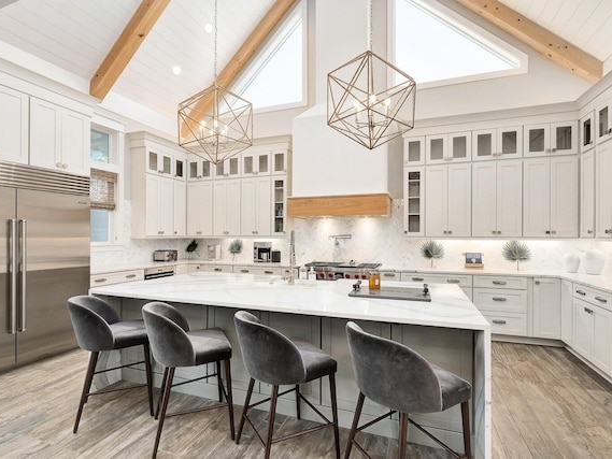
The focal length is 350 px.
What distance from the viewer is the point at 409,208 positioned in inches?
195

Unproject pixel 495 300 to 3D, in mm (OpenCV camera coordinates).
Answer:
(2371, 890, 4295)

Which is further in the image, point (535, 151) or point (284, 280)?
point (535, 151)

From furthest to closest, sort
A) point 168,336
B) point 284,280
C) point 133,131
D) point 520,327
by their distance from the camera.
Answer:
point 133,131 → point 520,327 → point 284,280 → point 168,336

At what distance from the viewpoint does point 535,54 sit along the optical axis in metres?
4.64

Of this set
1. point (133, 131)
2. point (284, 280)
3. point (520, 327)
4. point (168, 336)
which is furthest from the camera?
point (133, 131)

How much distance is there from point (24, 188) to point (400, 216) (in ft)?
15.1

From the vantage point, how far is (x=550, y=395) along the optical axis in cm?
291

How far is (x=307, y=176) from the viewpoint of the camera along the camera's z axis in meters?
5.16

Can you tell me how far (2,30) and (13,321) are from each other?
304 centimetres

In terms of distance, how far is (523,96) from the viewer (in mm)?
4722

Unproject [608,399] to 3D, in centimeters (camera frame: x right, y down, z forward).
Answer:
(250, 140, 282)

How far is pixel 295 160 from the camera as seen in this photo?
17.1 ft

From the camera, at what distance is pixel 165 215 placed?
227 inches

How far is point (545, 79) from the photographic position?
4.62 meters

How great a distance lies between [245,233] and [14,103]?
3317 millimetres

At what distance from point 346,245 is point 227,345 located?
348cm

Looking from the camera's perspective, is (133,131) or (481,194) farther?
(133,131)

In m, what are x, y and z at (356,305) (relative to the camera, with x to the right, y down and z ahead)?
(0.32, 0.48, 2.16)

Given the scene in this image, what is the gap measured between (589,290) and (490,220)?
4.62 ft

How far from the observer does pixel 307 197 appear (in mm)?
5114

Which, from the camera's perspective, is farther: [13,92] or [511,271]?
[511,271]

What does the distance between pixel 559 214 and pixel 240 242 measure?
191 inches
